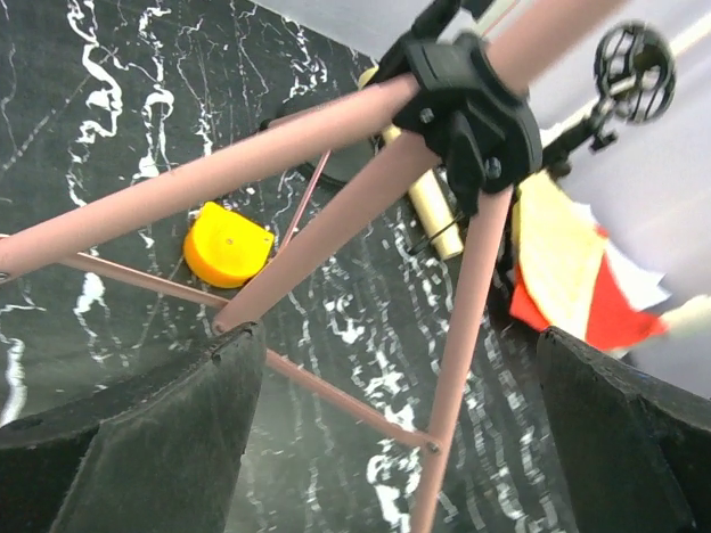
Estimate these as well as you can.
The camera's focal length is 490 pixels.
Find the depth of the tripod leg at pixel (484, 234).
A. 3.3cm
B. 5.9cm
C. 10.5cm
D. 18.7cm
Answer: D
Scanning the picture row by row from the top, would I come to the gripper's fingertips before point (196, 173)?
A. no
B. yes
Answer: A
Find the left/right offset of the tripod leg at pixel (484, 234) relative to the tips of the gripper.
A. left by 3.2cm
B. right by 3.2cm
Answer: B
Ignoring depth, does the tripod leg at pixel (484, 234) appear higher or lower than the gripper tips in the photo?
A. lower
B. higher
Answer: B
